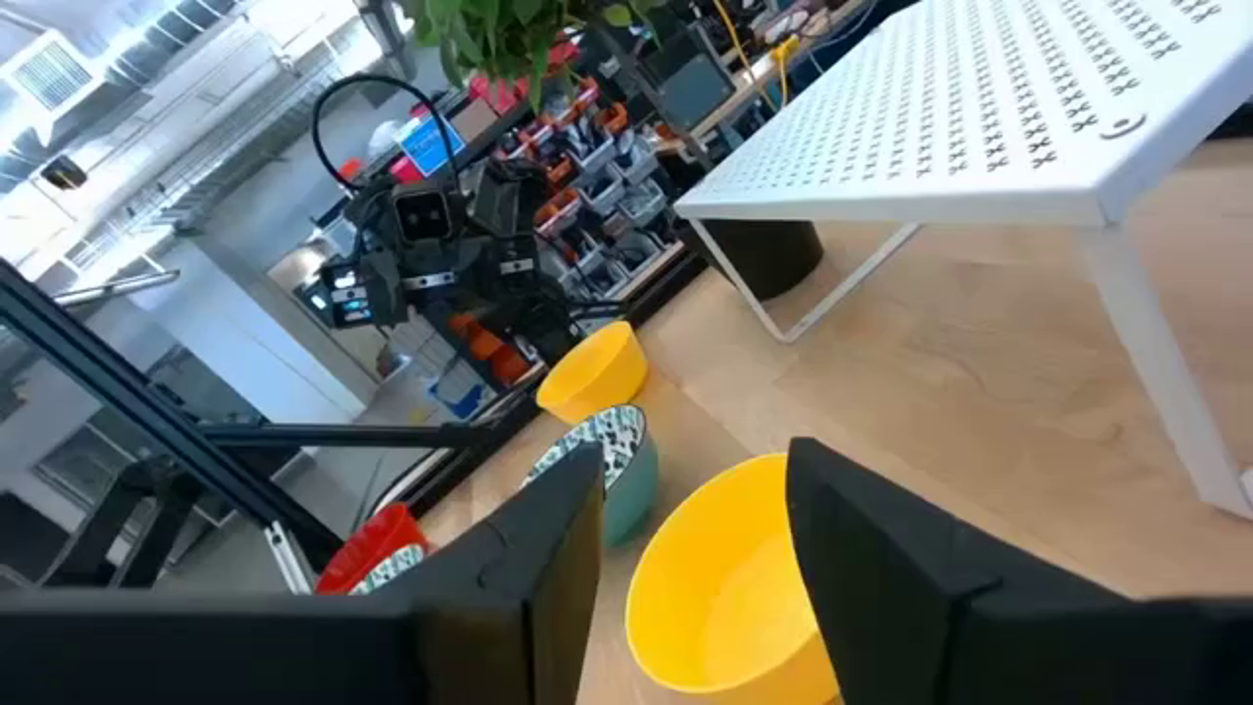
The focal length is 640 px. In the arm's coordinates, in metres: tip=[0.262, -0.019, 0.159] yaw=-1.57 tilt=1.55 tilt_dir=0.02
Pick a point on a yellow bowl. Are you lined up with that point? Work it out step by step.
Yellow bowl: pixel (725, 637)
Where the gripper would land, going straight down: below the image
Gap right in the image ~ -0.086 m
Gap up in the image ~ 0.133 m
Image right, in the arm's axes = (cos(yaw), sin(yaw)) = (cos(-1.57), sin(-1.57)) = (0.001, -1.000)
Image up, in the arm's axes = (-sin(yaw), cos(yaw)) = (1.000, 0.001)
Move = gap right * image right + gap up * image up = -0.086 * (0.001, -1.000) + 0.133 * (1.000, 0.001) = (0.133, 0.086) m
Target = tip + move = (0.262, -0.019) + (0.133, 0.086) = (0.395, 0.067) m
Length of the move = sqrt(0.133**2 + 0.086**2) = 0.158 m
Lined up (within 0.02 m)? 0.158 >= 0.02, so no
